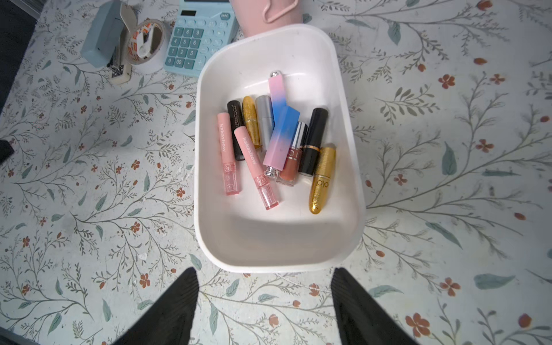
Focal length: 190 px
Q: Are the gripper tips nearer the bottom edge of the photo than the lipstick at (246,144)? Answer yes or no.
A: Yes.
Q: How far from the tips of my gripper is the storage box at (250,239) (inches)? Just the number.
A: 6.1
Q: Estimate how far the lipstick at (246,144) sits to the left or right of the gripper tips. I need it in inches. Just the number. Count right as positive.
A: -1.2
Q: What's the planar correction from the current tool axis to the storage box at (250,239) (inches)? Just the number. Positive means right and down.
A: [-0.9, 3.8]
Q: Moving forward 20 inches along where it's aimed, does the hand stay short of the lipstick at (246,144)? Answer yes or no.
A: No.
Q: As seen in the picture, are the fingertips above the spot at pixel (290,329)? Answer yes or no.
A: Yes.
